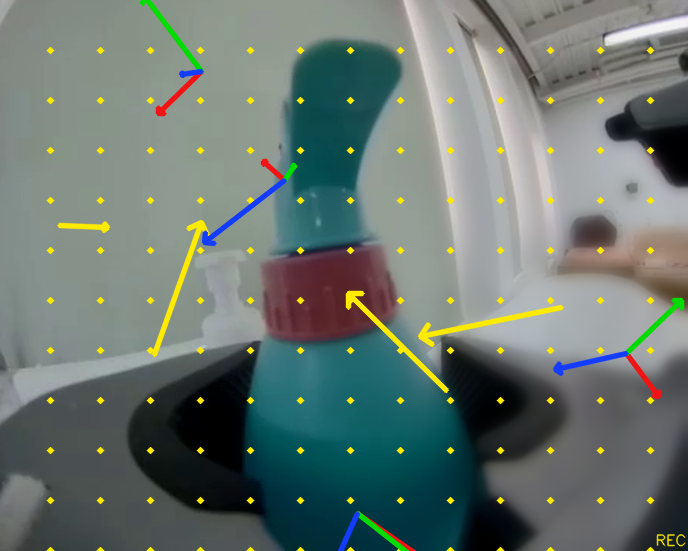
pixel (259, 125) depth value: 41.7 centimetres.
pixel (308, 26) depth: 43.2 centimetres.
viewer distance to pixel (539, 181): 123.7 centimetres.
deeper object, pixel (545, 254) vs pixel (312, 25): Pixel (545, 254).
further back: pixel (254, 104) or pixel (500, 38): Pixel (500, 38).
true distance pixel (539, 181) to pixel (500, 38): 147.3 centimetres.
